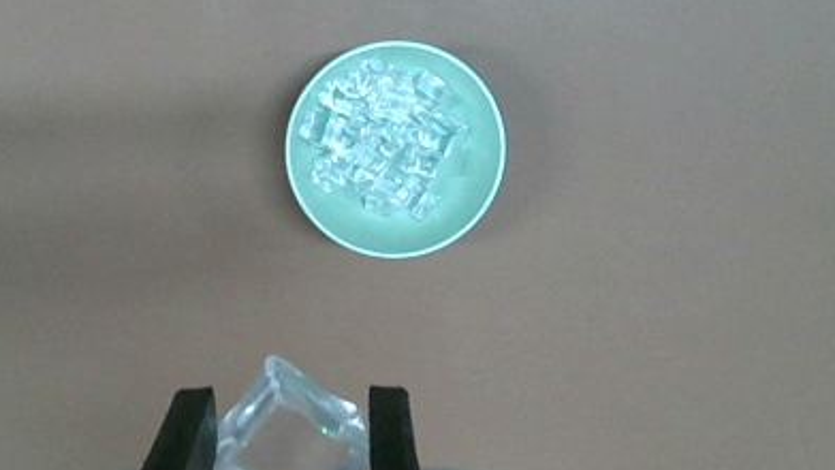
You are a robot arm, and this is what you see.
<question>Determine the physical width of the pale green bowl. A rough figure will do. Use a full sentence.</question>
<answer>The width of the pale green bowl is 5 inches.</answer>
<question>I want to know how far the pale green bowl is from the camera. A rough figure will do. Use a full sentence.</question>
<answer>The camera's distance to the pale green bowl comes out to 20 inches.</answer>
